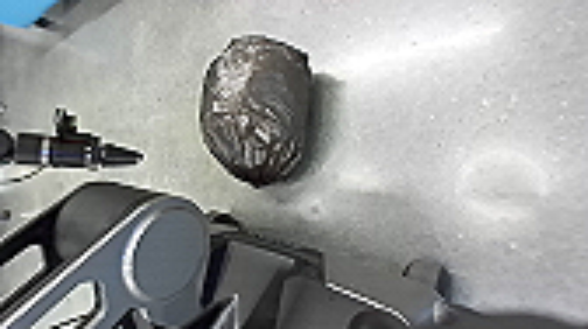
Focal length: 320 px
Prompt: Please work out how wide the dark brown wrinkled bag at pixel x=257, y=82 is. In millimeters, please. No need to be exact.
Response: around 236 mm

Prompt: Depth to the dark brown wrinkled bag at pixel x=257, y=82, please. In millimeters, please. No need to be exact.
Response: around 706 mm

